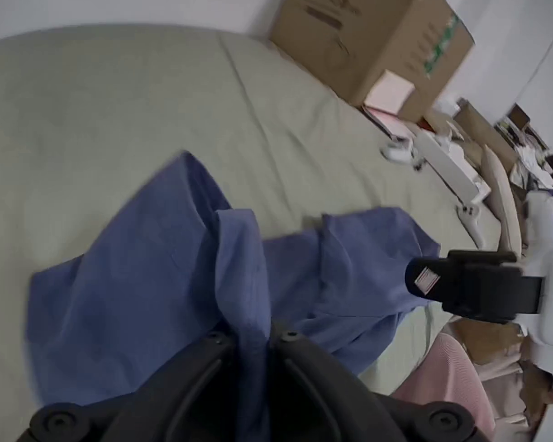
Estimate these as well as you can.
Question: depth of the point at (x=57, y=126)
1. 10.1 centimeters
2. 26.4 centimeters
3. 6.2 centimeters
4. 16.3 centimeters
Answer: 2. 26.4 centimeters

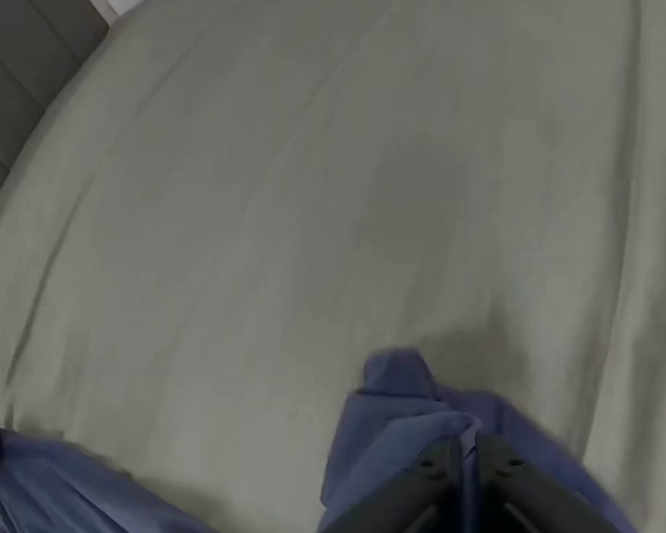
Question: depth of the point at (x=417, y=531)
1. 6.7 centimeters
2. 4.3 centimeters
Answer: 1. 6.7 centimeters

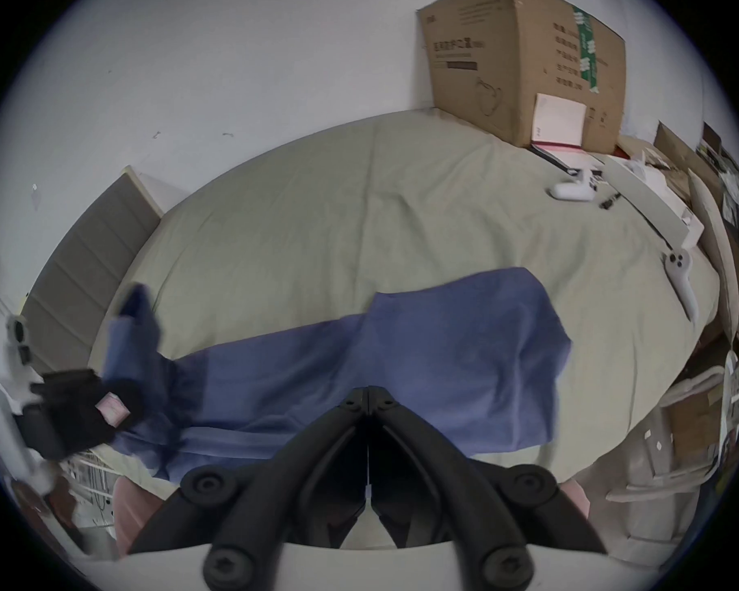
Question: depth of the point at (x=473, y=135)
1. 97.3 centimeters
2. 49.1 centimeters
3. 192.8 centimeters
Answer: 2. 49.1 centimeters

